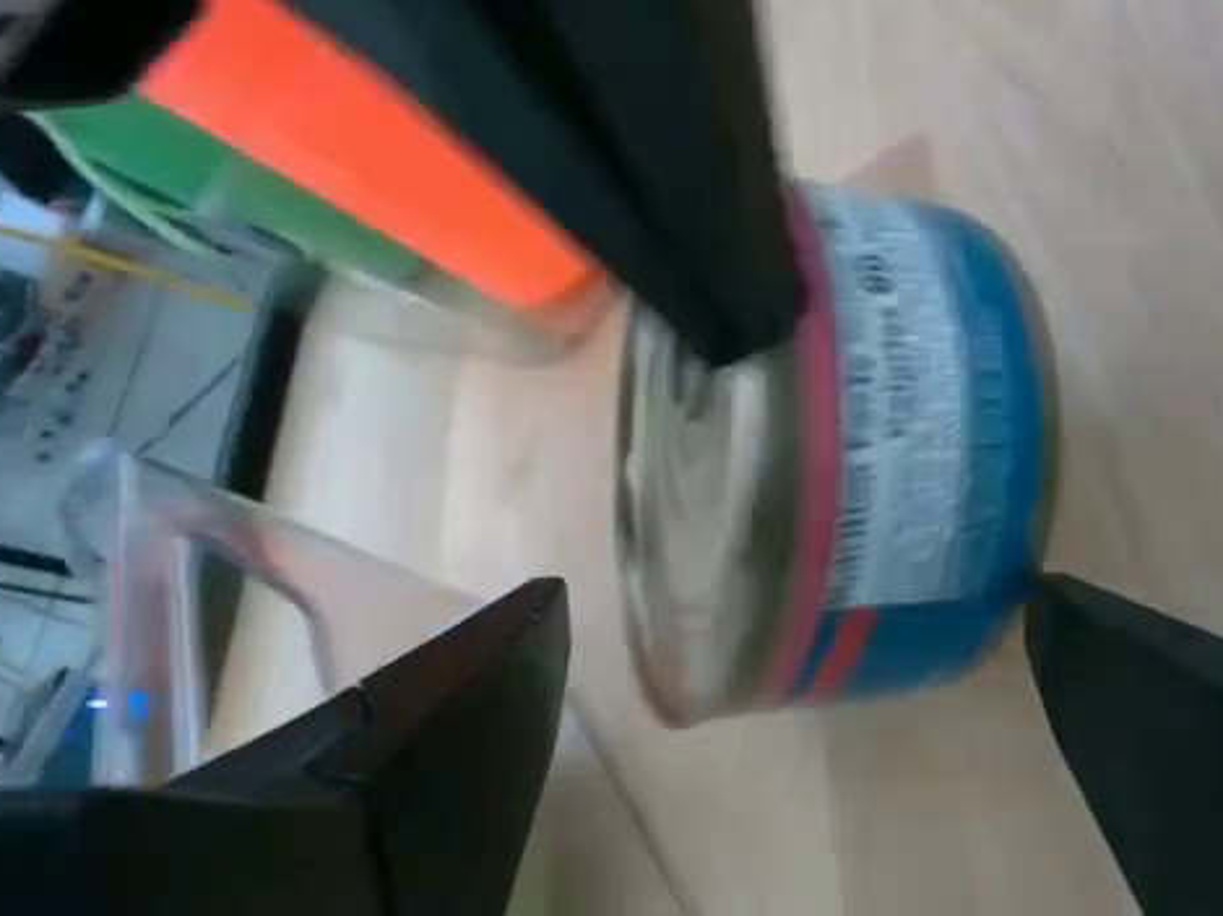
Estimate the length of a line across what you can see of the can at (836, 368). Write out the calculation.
Actual size ≈ 6.6 cm
Edge pixels: (836, 188), (836, 698)
Apparent size = 698 - 188 = 510 px
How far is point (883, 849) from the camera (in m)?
0.144
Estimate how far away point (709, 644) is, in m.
0.107
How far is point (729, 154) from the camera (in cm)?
7.8
